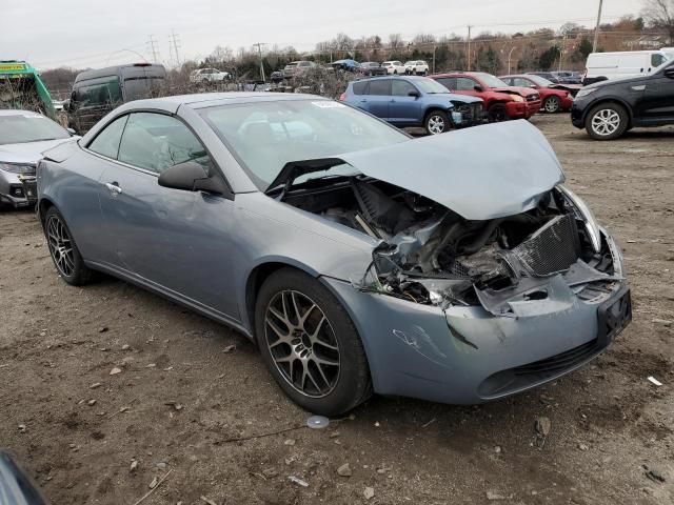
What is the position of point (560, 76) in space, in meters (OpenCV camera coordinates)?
(13.64, -10.75, 32.91)

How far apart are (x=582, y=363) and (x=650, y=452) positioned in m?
0.47

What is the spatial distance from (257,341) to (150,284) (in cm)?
114

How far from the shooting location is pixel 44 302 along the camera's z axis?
4.52 m

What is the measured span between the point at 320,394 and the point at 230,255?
0.89 metres

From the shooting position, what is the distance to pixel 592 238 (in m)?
2.96

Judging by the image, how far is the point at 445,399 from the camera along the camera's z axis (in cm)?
236

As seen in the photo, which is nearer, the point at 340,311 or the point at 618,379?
the point at 340,311

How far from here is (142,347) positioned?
3633 millimetres

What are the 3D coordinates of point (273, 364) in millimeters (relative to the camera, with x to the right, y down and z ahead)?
(-346, 610, 2936)

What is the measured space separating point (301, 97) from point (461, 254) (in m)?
1.98

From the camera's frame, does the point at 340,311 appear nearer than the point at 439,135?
Yes

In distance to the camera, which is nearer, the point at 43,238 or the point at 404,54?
the point at 43,238

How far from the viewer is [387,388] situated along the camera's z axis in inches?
96.2

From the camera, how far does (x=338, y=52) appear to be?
61.7m

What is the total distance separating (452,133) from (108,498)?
2579mm

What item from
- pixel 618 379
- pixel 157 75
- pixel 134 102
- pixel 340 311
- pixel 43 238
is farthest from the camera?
pixel 157 75

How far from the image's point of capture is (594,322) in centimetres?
246

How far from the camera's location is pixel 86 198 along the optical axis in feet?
13.4

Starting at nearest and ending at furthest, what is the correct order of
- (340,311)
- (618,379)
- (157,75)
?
(340,311) < (618,379) < (157,75)

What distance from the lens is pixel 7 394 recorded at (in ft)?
10.4

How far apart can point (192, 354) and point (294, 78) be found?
16.8 m

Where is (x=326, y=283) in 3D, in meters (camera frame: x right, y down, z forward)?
(-0.05, 0.14, 2.47)
